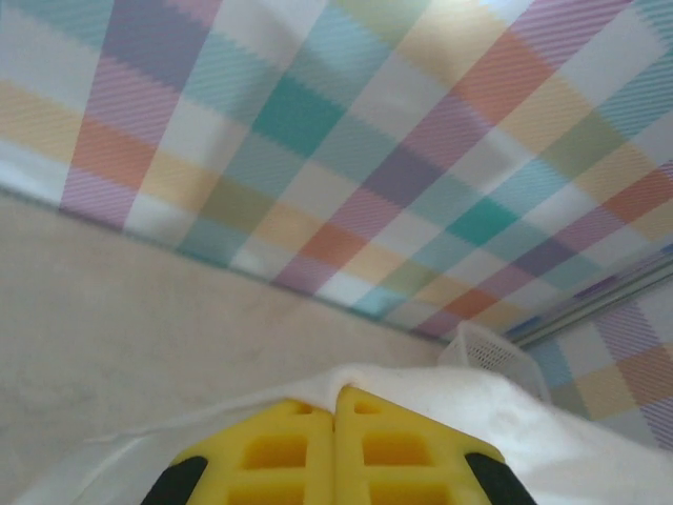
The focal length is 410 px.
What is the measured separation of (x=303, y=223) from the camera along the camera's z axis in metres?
0.646

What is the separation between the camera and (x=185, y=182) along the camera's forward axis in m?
0.572

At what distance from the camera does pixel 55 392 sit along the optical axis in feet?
1.492

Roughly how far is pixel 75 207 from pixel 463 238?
1.976 feet

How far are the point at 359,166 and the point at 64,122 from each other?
0.369 meters

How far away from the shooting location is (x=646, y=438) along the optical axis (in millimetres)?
722

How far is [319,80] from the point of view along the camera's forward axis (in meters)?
0.471

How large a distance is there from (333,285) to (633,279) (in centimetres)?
58.0

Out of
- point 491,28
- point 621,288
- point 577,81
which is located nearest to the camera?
point 491,28

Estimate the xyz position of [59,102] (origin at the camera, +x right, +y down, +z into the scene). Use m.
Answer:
(-0.314, -0.175, 0.473)

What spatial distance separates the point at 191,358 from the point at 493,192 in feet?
1.637

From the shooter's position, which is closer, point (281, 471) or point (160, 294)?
point (281, 471)

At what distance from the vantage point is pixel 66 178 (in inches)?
21.79

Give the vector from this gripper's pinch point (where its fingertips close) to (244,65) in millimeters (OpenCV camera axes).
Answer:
(-96, -243, 360)

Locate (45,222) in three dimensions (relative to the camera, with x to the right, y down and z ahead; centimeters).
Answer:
(-38.9, -4.3, 55.8)

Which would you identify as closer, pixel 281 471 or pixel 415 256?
pixel 281 471

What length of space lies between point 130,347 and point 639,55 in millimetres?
706

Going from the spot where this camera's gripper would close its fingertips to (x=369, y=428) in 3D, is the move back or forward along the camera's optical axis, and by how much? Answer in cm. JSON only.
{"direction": "back", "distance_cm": 2.1}

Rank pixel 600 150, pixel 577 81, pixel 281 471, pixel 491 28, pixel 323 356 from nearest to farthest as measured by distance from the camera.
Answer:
pixel 281 471 → pixel 491 28 → pixel 577 81 → pixel 600 150 → pixel 323 356

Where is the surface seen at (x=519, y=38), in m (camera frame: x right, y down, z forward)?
(0.206, -0.235, 0.445)

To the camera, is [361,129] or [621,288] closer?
[361,129]

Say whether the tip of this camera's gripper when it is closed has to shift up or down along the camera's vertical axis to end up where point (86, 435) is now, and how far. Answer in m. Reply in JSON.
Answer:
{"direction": "down", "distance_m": 0.164}

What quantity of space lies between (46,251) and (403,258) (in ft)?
1.753

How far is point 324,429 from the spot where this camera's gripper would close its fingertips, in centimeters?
2.2

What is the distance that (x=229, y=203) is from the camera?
1.987 ft

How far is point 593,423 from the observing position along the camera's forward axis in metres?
0.796

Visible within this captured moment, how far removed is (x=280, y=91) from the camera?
0.478 meters
